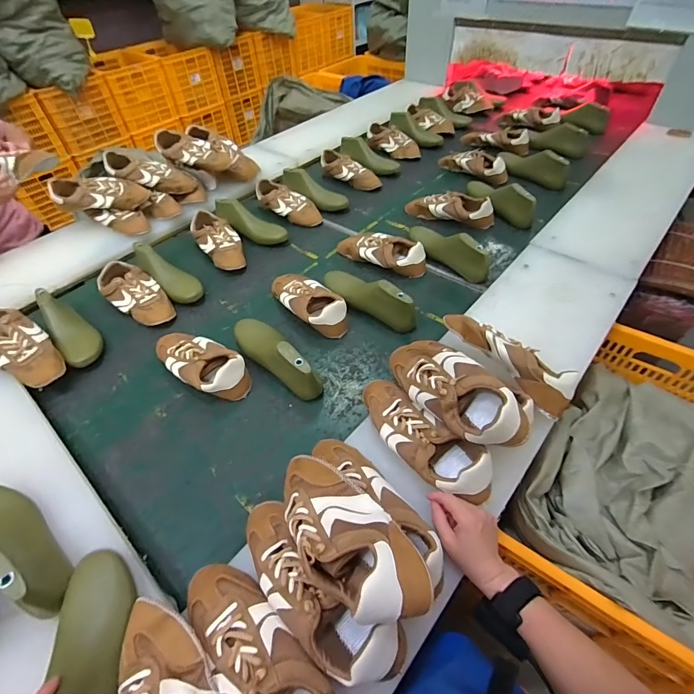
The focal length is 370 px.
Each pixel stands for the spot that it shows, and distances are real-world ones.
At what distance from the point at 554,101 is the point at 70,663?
221.0 cm

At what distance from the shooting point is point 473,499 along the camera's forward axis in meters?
0.515

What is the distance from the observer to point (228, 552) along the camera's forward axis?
0.548 meters

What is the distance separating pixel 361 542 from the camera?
401mm

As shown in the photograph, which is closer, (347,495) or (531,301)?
(347,495)

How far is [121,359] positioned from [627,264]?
1198 mm

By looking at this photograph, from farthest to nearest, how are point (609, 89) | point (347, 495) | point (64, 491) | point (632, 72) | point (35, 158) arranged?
point (609, 89) > point (632, 72) > point (35, 158) > point (64, 491) > point (347, 495)

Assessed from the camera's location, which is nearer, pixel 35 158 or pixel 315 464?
pixel 315 464

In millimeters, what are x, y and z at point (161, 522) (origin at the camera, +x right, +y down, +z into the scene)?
(-290, 274, 582)

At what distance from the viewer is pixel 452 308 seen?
864 mm

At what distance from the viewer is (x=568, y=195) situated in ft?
3.689

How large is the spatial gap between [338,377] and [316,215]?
0.587 metres

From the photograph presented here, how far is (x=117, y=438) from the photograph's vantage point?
685 mm

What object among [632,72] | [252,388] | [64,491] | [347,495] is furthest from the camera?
[632,72]

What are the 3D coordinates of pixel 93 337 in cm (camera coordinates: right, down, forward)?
(-56.4, -2.1, 82.9)

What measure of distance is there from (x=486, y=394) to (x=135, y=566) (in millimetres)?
543

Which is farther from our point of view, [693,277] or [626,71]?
[626,71]

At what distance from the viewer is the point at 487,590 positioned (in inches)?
17.52

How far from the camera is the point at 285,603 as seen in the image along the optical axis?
42.0 centimetres

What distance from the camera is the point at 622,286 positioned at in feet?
2.619

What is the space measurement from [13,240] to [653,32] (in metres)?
2.203

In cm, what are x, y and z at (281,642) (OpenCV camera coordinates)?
(-7.1, 31.9, 40.2)

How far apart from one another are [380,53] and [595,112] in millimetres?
1373
